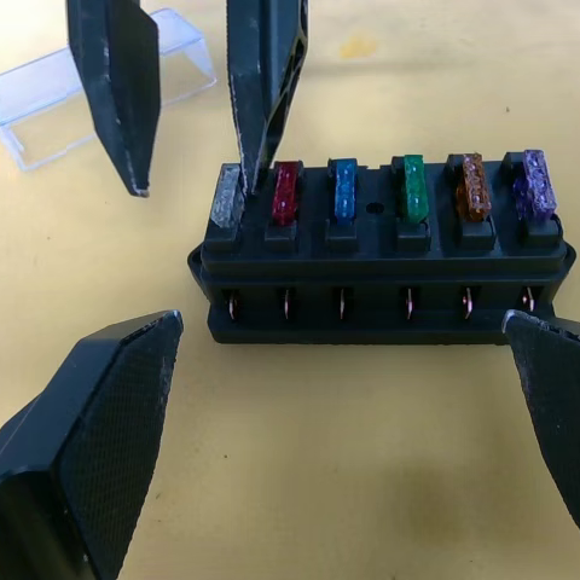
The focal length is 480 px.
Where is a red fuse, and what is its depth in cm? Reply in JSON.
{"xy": [289, 169], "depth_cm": 13.4}
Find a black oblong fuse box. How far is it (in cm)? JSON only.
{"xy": [410, 250], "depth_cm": 12.3}
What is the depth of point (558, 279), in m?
0.122
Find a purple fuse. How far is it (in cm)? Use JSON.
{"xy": [533, 192], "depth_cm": 11.9}
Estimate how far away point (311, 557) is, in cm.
10.7
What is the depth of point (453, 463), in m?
0.114
